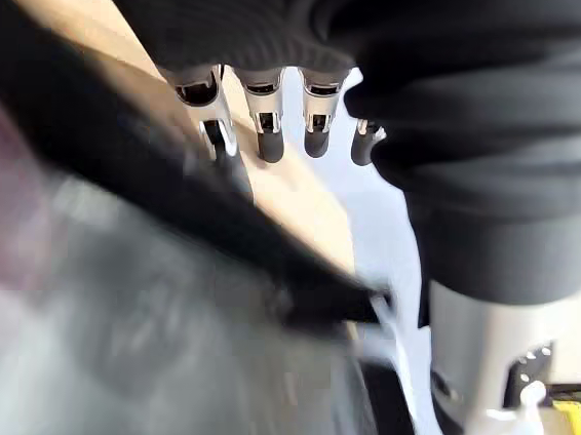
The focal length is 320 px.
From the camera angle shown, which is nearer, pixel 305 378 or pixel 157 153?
pixel 157 153

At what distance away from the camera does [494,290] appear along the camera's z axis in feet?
0.199

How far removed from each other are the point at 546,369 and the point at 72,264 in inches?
4.20

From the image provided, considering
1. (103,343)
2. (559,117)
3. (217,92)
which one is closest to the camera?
(559,117)

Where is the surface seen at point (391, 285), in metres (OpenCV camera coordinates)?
(0.060, 0.040, 0.189)

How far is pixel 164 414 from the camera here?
0.084 meters

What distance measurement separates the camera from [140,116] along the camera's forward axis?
0.093 metres

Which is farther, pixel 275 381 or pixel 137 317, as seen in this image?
pixel 275 381

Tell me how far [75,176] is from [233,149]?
5.2 cm

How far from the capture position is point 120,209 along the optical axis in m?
0.094

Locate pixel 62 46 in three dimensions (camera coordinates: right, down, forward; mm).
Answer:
(-56, -42, 79)

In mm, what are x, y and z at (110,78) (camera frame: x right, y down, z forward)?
(-53, -41, 95)

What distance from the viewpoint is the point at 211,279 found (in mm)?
100

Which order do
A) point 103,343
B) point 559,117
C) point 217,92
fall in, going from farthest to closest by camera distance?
point 217,92 → point 103,343 → point 559,117

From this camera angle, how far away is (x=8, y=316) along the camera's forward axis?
0.064m

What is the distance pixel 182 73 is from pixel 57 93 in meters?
0.033

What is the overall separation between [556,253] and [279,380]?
4.04 inches

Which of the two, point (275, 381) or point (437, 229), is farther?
point (275, 381)

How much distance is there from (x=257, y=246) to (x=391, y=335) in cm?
7.8

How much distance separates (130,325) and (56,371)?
19mm

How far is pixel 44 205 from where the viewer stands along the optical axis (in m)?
0.078

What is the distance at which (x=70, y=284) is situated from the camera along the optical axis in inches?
3.00

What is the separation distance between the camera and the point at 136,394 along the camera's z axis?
0.080 meters
